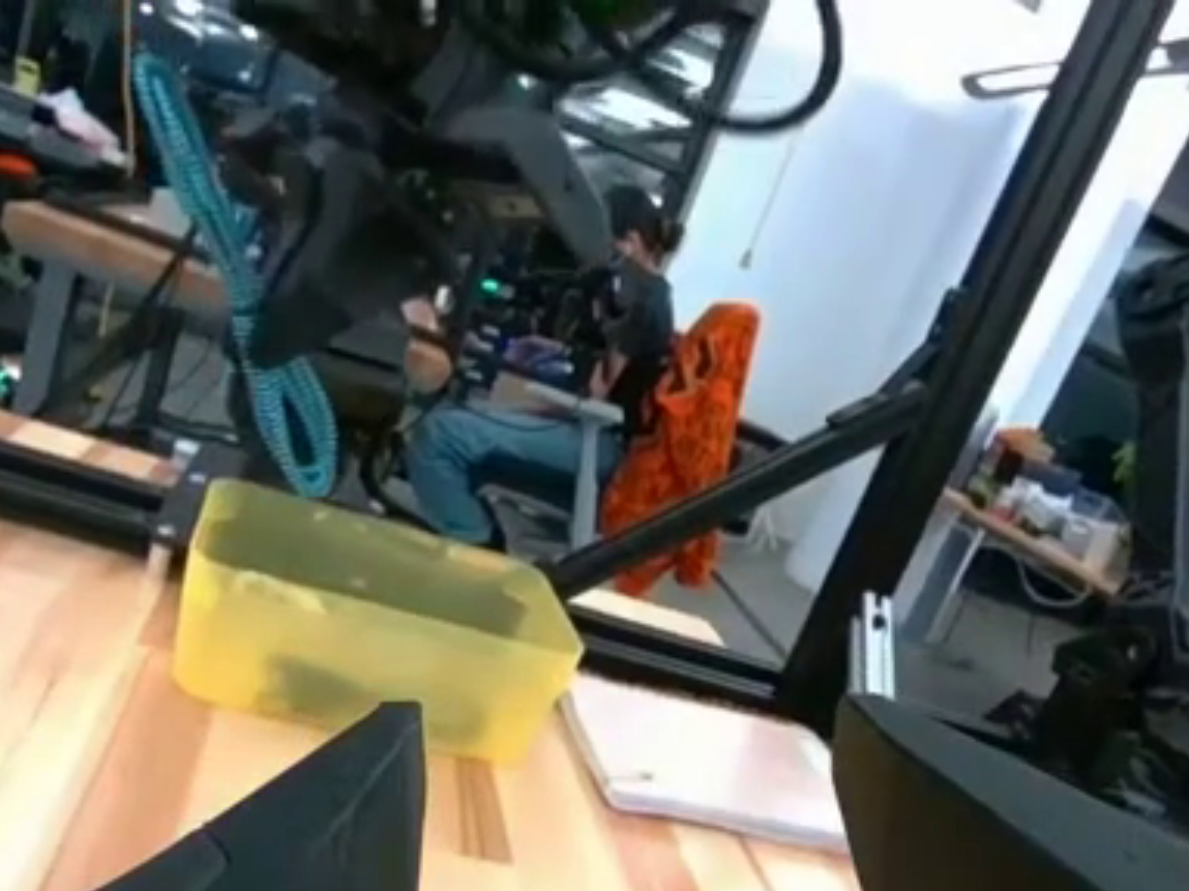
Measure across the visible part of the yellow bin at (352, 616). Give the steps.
Physical span ≈ 17.4 cm
Edges: (184, 580), (567, 686)
Span in the image = √((567 − 184)² + (686 − 580)²) = 397 px
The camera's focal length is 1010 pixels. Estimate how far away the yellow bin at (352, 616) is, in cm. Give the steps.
Depth = focal length × physical span / span in the image = 1010 × 17.4 / 397 = 44.3 cm
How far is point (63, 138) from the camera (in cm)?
325.7
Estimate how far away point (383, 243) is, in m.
0.348
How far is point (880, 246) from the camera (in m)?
3.923
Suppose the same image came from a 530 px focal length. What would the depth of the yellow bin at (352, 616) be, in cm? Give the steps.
Depth = focal length × physical span / span in the image = 530 × 17.4 / 397 = 23.2 cm
